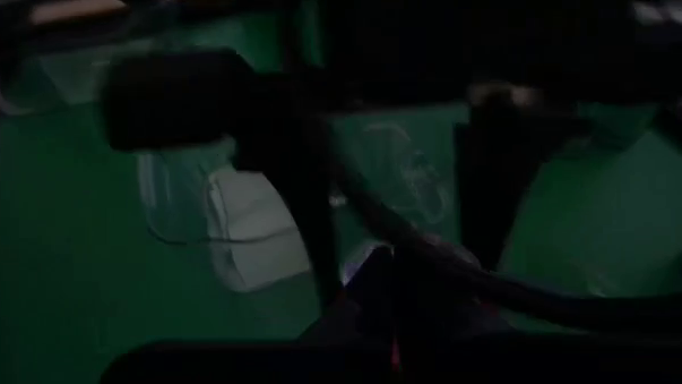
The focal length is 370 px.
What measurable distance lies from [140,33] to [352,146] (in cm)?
41.8

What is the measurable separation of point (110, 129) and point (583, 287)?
0.341 metres

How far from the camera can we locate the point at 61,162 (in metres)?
0.418

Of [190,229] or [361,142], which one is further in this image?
[361,142]

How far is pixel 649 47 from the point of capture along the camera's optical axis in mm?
117

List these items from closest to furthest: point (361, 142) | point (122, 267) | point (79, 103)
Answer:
1. point (122, 267)
2. point (361, 142)
3. point (79, 103)

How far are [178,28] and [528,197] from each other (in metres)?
0.564

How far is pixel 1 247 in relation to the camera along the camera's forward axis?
0.353m

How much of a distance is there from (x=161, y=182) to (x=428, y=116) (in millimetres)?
305

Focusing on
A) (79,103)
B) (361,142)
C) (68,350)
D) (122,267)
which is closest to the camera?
(68,350)

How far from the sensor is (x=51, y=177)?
0.405 m

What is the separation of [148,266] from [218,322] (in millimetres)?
91

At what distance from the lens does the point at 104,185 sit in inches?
15.49

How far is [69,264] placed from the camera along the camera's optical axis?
13.27 inches

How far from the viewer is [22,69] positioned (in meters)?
0.535

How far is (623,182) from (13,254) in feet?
1.949

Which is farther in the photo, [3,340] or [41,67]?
[41,67]

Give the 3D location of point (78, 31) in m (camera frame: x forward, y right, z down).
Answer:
(0.579, -0.410, -0.251)

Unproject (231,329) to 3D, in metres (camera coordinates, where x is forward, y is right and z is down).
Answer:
(0.293, -0.088, 0.109)

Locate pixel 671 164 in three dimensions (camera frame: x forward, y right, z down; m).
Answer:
(0.368, 0.339, -0.028)

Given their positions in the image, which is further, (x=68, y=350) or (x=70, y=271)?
(x=70, y=271)

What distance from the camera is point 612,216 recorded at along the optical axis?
0.335 meters

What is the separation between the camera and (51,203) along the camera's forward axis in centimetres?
38.2
